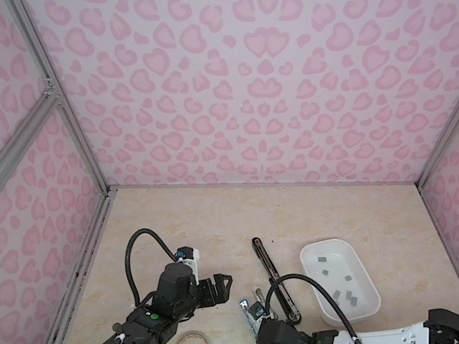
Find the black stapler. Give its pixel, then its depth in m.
(257, 244), 1.039 m
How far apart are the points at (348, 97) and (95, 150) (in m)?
0.85
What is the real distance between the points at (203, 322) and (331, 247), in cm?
42.8
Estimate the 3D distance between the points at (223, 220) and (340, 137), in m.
0.48
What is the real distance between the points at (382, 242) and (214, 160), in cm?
63.1
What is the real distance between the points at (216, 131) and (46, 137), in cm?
49.6
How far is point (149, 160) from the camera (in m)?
1.18
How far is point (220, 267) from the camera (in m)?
1.03
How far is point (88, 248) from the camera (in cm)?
110.7
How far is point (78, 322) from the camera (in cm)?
92.2
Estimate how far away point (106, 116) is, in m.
1.04
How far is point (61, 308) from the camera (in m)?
0.99
